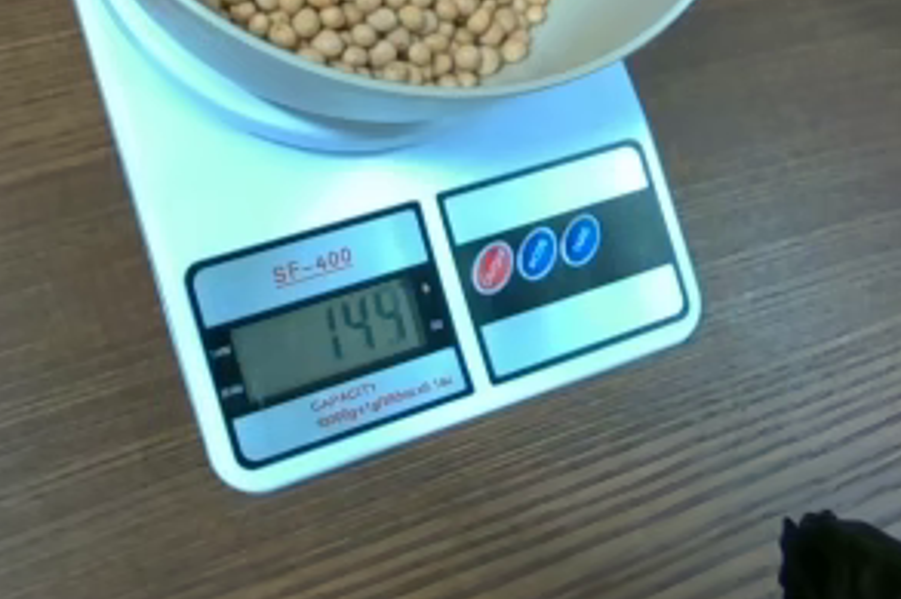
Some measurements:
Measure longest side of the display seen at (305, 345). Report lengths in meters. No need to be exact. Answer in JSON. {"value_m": 0.05}
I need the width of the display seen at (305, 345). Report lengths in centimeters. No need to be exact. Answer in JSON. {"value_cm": 2}
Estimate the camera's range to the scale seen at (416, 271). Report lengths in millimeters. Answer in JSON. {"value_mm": 275}
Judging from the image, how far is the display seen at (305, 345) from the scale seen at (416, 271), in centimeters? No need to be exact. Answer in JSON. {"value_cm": 4}
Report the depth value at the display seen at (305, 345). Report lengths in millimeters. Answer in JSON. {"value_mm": 265}
